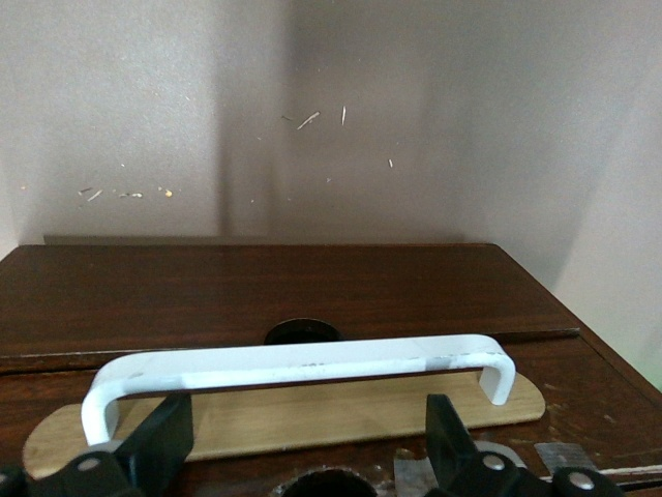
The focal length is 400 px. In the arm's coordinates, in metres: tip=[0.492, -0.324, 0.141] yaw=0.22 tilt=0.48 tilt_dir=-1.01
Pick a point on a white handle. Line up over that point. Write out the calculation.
White handle: at (235, 367)
Where the gripper would land: (309, 404)
Error right in the picture ≈ -0.024 m
Error up in the picture ≈ 0.033 m
Picture right, in the arm's axes = (cos(yaw), sin(yaw)) = (cos(0.22), sin(0.22)) = (0.976, 0.218)
Picture up, in the arm's axes = (-sin(yaw), cos(yaw)) = (-0.218, 0.976)
Move = error right · picture right + error up · picture up = -0.024 · (0.976, 0.218) + 0.033 · (-0.218, 0.976) = (-0.031, 0.027) m
Target = tip + move = (0.492, -0.324) + (-0.031, 0.027) = (0.461, -0.297) m
Distance to move = √((-0.031)² + 0.027²) = 0.041 m
Lined up to begin with (within 0.02 m)? 0.041 ≥ 0.02, so no
